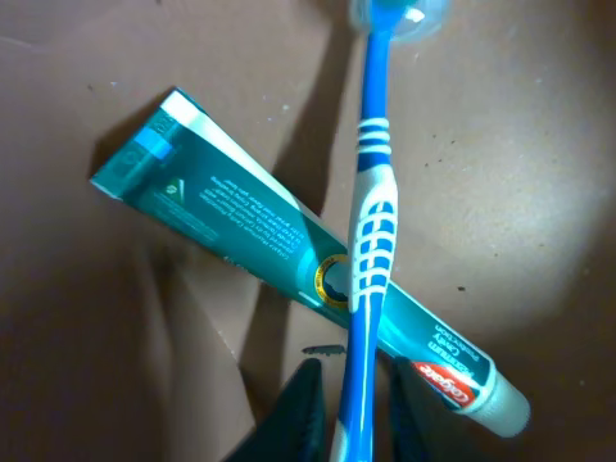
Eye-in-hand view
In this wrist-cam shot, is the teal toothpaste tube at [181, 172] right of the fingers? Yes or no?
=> no
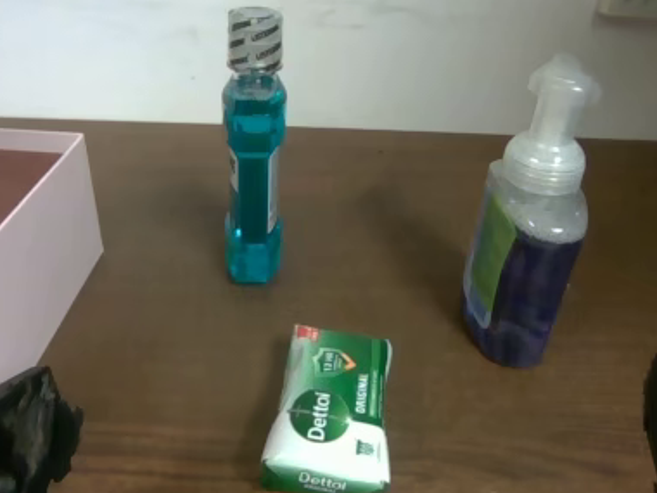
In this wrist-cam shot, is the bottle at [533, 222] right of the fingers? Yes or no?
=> yes
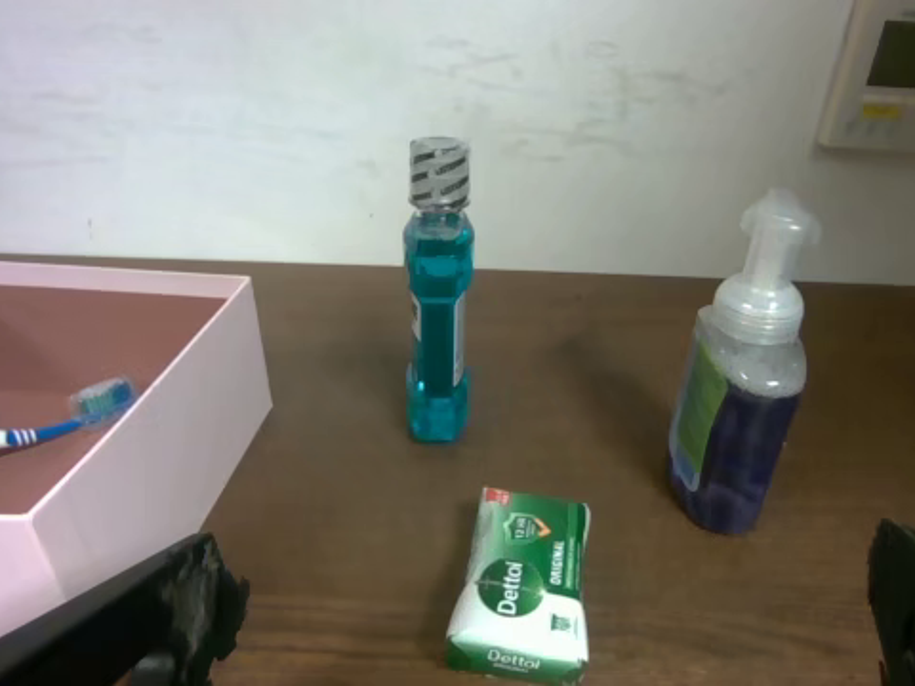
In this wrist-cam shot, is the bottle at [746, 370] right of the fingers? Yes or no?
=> yes
